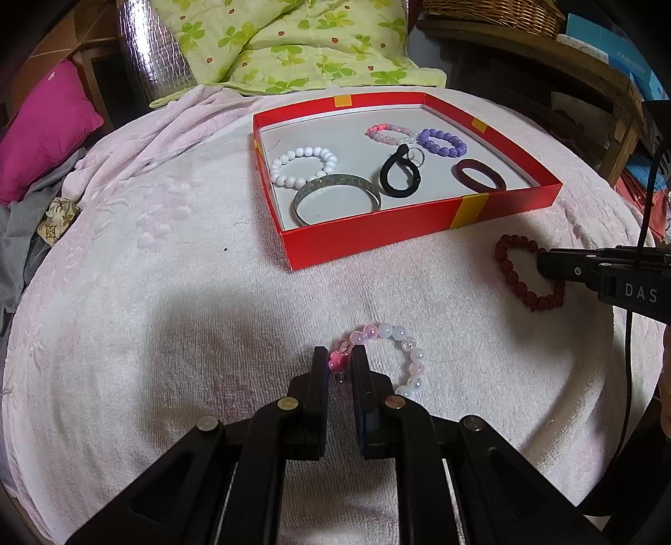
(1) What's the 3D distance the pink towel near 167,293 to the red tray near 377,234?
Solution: 14.9 centimeters
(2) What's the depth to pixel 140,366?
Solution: 12.4 centimeters
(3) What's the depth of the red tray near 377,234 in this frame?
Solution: 14.9 centimeters
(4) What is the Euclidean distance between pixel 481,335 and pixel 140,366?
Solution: 20.6 centimeters
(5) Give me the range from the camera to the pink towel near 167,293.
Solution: 15.5 centimeters
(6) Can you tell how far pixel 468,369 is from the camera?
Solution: 11.5 centimeters
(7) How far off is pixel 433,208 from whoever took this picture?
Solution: 14.1 centimeters
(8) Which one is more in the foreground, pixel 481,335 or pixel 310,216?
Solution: pixel 481,335
